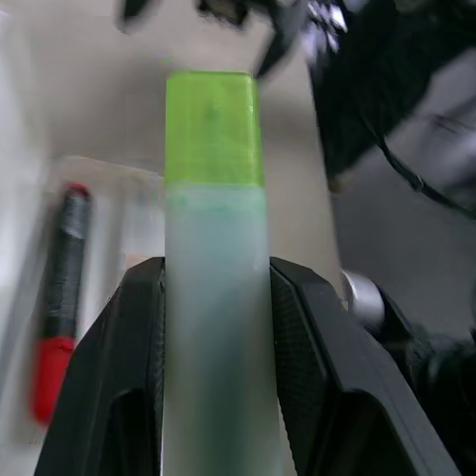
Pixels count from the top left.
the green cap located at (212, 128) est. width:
2.3 centimeters
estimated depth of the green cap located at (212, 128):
9.4 centimeters
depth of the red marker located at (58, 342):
18.3 centimeters
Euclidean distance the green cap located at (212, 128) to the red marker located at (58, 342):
13.4 centimeters
